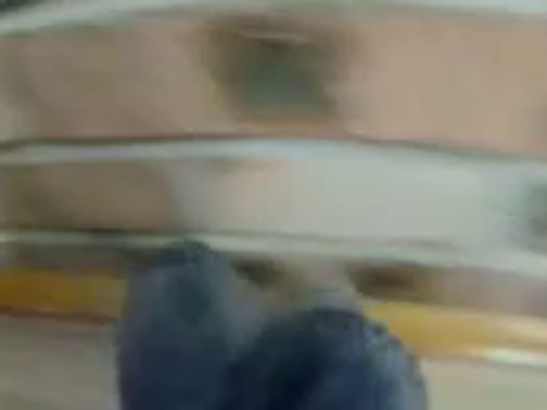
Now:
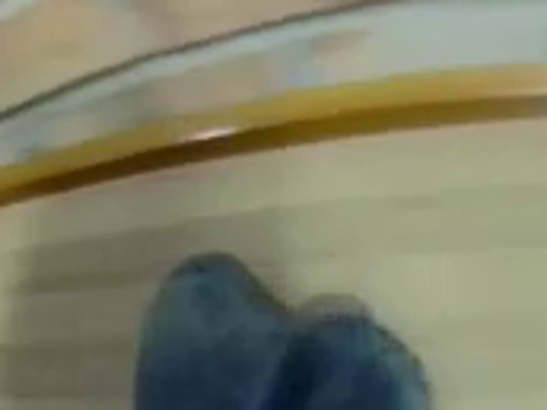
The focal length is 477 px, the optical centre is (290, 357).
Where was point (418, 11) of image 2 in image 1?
[336, 151]
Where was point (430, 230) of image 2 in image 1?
out of view
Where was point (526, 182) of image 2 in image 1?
out of view
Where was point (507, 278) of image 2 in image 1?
out of view
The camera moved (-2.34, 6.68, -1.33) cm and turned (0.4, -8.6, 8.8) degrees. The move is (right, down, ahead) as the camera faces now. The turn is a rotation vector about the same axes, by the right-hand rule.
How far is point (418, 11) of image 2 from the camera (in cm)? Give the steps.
Match in image 1: (336, 151)
Lens distortion: too large to triangulate
Depth ≈ 15.9 cm
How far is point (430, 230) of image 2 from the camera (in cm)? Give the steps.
Match in image 1: out of view, so can't triangulate
Depth ≈ 13.6 cm
